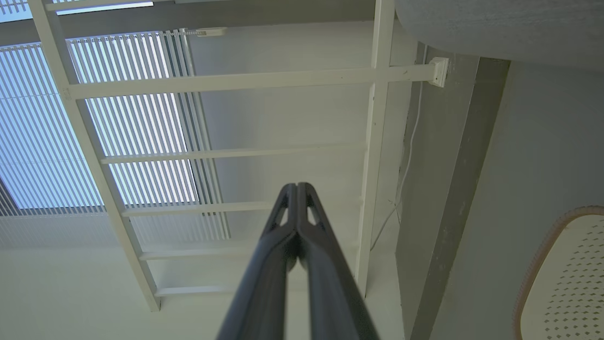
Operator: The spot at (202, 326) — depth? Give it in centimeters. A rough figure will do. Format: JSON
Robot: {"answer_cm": 97}
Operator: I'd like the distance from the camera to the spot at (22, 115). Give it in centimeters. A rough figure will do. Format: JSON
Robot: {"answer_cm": 83}
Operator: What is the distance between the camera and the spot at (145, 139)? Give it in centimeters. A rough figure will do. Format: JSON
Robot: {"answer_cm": 86}
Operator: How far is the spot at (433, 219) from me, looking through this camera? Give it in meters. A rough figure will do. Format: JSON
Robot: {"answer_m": 0.82}
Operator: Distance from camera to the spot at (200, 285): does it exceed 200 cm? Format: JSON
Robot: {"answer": false}
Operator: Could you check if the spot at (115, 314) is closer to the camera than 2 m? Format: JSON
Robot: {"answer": true}
